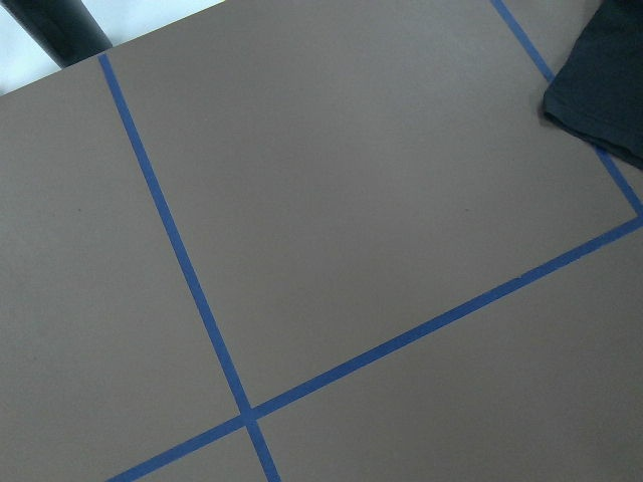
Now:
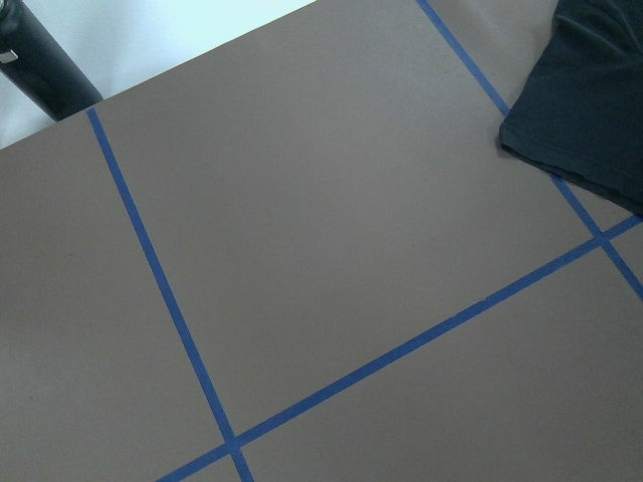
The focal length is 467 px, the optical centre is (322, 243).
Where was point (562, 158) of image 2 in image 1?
[608, 130]
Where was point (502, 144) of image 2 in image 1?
[545, 112]
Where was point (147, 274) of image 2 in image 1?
[161, 234]
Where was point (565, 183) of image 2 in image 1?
[610, 157]
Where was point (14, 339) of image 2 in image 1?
[17, 297]
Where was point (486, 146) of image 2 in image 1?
[528, 113]
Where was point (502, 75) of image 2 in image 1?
[548, 39]
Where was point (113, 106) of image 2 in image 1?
[127, 53]
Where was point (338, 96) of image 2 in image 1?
[370, 53]
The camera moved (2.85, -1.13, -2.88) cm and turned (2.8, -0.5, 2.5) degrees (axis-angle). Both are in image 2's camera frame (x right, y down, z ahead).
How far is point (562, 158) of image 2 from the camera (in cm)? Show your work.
Same point in image 1: (608, 130)
Lens distortion: small
Without the rotation = (608, 130) rotated by (-2.8, 0.5, -2.5) degrees = (606, 141)
Shift in x = 606 - 562 = 44 px
Pixels from centre = 606 - 322 = 284 px
Depth = (focal length * move right - pixels from centre * move ahead) / shift = (467 * 2.85 - 284 * (-2.88)) / 44 = (1330.95 - (-817.92)) / 44 = 2148.87 / 44 = 48.8 cm
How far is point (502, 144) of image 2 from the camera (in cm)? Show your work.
Same point in image 1: (545, 112)
Lens distortion: small
Without the rotation = (545, 112) rotated by (-2.8, 0.5, -2.5) degrees = (542, 126)
Shift in x = 542 - 502 = 40 px
Pixels from centre = 542 - 322 = 220 px
Depth = (focal length * move right - pixels from centre * move ahead) / shift = (467 * 2.85 - 220 * (-2.88)) / 40 = (1330.95 - (-633.6)) / 40 = 1964.55 / 40 = 49.1 cm
